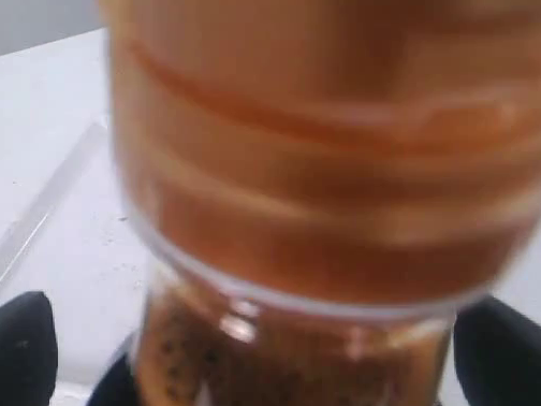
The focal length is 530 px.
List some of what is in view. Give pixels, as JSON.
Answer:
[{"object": "cap", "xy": [339, 147]}]

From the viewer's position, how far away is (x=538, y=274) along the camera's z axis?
1.161ft

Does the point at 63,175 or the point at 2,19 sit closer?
the point at 63,175

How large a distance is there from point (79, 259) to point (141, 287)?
0.047 m

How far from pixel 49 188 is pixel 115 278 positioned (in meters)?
0.105

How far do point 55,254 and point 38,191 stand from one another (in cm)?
6.5

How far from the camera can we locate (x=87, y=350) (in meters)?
0.283

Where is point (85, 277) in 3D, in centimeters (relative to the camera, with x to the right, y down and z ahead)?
(-11.3, 4.6, 32.2)

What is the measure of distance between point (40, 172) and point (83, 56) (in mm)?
209

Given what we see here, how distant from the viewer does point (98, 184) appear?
15.50 inches

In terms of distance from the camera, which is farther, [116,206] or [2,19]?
[2,19]

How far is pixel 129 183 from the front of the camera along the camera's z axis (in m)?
0.400

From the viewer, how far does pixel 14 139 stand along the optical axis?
427 mm

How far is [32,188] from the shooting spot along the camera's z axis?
380mm

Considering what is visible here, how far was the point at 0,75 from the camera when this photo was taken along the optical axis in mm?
505

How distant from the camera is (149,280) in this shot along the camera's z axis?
32.5cm

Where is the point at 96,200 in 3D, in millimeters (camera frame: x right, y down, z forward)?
(-126, -2, 379)
